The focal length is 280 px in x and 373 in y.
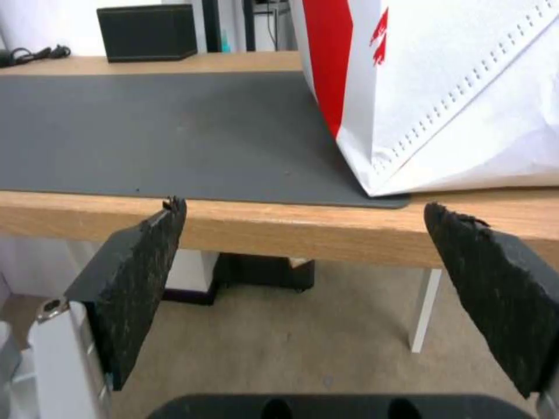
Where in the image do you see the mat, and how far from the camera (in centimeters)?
[163,134], 32.8 centimeters

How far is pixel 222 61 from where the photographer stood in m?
0.675

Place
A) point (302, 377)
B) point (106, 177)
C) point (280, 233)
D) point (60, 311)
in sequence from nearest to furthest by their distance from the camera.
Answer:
point (60, 311) < point (280, 233) < point (106, 177) < point (302, 377)

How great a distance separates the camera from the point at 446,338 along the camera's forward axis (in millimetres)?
1059

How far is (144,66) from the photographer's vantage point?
2.219 ft

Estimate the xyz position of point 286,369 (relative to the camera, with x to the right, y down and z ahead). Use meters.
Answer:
(0.020, 0.438, 1.005)

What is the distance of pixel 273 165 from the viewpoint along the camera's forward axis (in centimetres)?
25.4

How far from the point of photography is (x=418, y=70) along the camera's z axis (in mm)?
195

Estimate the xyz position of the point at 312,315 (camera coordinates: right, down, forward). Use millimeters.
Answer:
(129, 335, 1159)

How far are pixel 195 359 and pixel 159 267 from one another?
1.064 m

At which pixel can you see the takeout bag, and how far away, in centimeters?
[442,87], 19.7 centimeters

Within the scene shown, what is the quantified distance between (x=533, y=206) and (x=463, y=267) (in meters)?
0.141

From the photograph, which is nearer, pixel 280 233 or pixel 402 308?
pixel 280 233

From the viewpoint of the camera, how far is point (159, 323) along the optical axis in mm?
1153

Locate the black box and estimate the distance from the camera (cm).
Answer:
(145, 32), 70.3 cm

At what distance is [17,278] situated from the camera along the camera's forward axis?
133.8cm

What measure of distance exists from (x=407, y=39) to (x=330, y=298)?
3.618ft

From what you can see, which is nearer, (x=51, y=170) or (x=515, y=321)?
(x=515, y=321)

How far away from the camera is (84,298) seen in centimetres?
7.4

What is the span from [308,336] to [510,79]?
1004 millimetres
